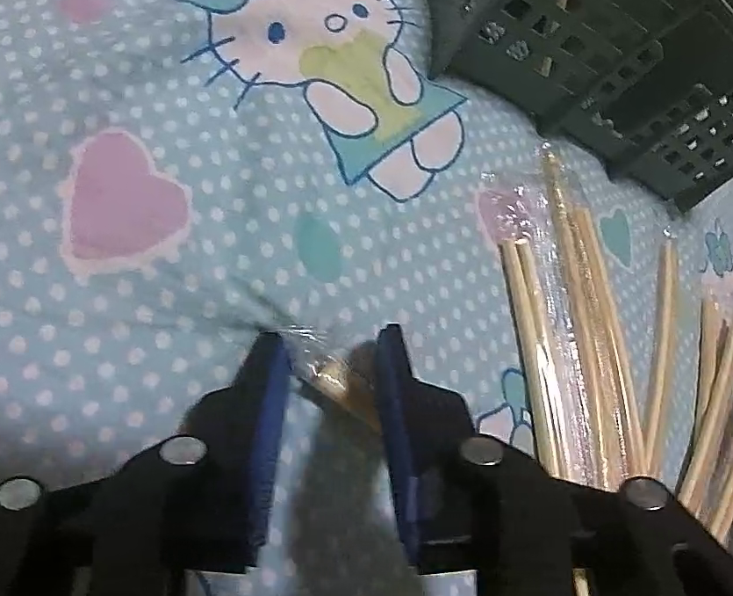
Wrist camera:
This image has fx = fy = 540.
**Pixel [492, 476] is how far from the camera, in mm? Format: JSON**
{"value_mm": 78}

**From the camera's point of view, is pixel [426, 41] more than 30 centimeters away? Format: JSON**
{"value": false}

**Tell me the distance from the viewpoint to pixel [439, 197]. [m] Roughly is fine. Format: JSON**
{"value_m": 0.17}

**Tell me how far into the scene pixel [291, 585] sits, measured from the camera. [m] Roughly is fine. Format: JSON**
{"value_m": 0.10}

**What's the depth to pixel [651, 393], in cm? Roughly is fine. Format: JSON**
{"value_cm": 19}

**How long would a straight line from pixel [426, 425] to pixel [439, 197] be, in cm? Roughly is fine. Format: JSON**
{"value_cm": 9}

